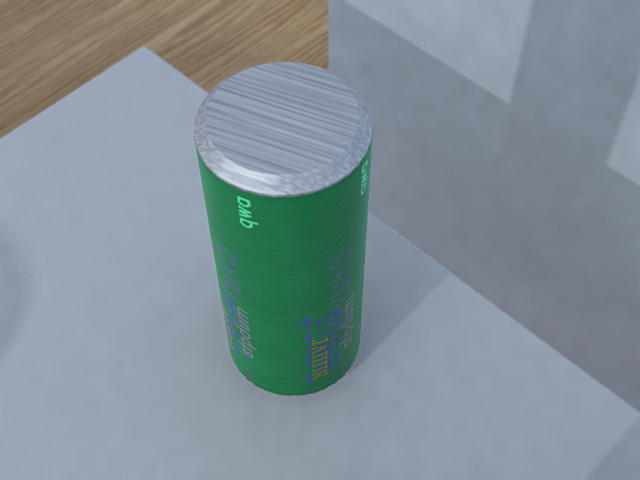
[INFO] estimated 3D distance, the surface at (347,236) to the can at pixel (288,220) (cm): 2.7
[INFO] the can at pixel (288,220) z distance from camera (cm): 27.3
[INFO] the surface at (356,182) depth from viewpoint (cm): 27.6
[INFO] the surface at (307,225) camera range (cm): 27.6
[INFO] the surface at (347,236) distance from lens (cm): 29.3
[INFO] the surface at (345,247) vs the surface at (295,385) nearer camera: surface at (345,247)
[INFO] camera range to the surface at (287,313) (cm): 31.5
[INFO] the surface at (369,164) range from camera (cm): 28.3
